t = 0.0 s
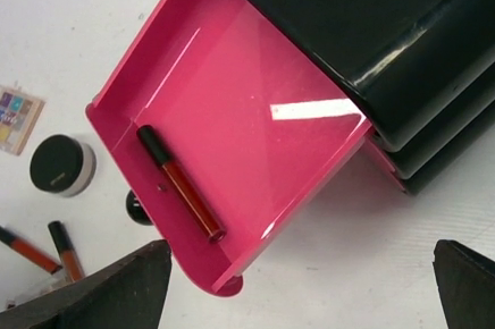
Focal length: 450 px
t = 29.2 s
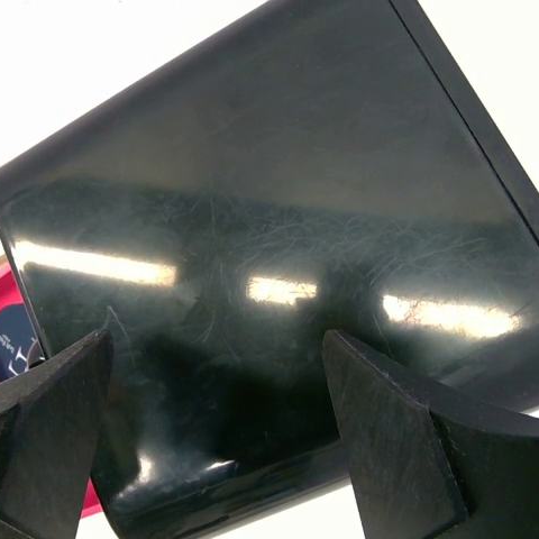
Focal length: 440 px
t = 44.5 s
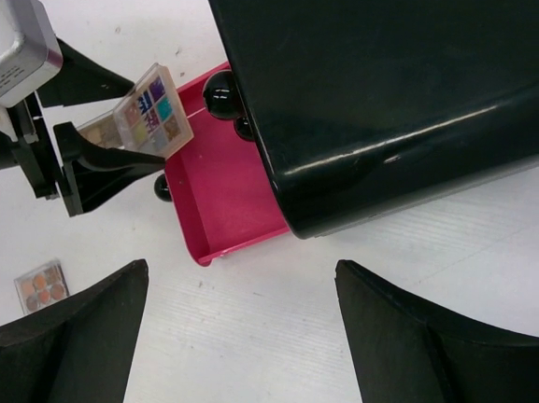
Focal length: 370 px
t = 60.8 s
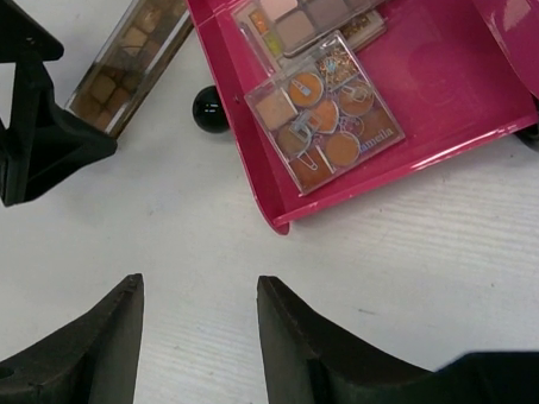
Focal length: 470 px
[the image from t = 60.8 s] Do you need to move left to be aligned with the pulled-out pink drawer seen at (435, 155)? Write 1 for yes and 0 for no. 0
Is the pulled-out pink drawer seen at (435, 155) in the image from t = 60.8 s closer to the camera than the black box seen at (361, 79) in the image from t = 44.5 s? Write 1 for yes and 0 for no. 0
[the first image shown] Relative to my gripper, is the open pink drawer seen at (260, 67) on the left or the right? left
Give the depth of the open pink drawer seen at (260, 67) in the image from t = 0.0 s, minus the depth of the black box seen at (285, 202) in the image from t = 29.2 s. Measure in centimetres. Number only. 12.9
